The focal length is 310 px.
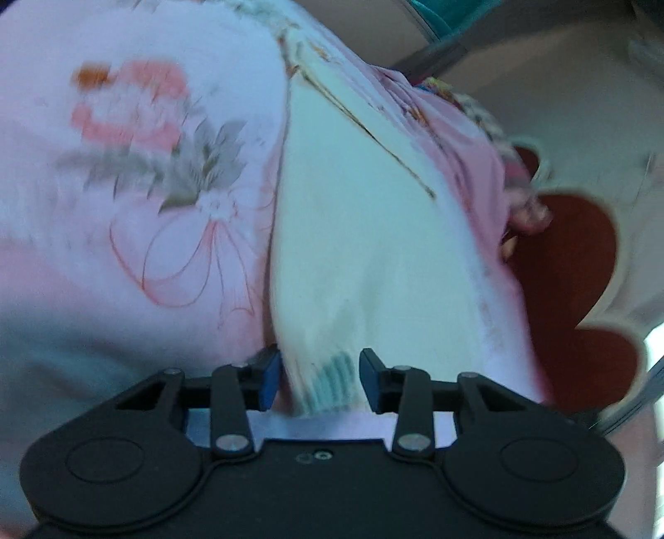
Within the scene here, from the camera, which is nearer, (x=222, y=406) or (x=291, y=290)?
(x=222, y=406)

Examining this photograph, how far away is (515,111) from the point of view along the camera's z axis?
4.644 ft

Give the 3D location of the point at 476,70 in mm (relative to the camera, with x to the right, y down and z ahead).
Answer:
(1035, -1449, 1570)

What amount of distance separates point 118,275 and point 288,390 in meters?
0.094

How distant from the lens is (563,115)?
1.152 meters

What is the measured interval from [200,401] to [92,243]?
73mm

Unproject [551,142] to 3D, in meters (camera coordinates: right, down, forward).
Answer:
(1.194, -0.734, 1.187)

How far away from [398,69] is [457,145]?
3.736 feet

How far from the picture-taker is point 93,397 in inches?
3.05

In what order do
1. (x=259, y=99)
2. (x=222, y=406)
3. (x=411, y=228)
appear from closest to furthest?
(x=222, y=406) < (x=259, y=99) < (x=411, y=228)

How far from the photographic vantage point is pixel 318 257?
0.660 feet

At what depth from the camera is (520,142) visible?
1276 millimetres

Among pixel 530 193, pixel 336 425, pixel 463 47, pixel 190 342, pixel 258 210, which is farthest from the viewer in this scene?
pixel 463 47

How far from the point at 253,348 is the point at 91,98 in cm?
16.3

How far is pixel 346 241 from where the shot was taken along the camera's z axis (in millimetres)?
238

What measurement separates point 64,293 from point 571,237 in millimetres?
1430

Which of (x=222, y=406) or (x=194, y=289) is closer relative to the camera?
(x=222, y=406)

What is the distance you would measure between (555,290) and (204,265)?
1.272m

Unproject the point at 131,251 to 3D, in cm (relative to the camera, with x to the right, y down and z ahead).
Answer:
(-7.8, -1.2, 10.7)

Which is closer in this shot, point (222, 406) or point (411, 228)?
point (222, 406)

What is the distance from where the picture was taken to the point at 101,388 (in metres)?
0.081

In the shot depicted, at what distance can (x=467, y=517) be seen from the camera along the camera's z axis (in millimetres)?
37

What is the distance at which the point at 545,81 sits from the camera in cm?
127.6
